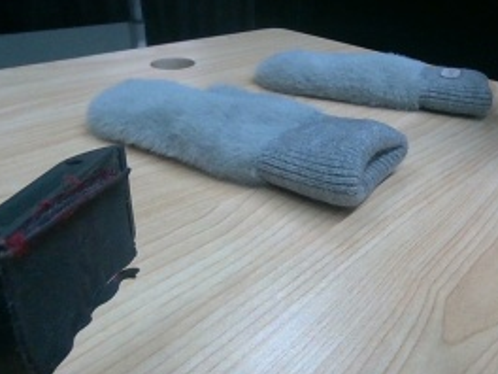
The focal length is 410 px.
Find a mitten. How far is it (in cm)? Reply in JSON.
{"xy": [251, 136], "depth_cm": 24.9}
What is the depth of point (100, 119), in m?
0.285
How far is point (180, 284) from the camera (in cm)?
17.5
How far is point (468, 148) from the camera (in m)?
0.306
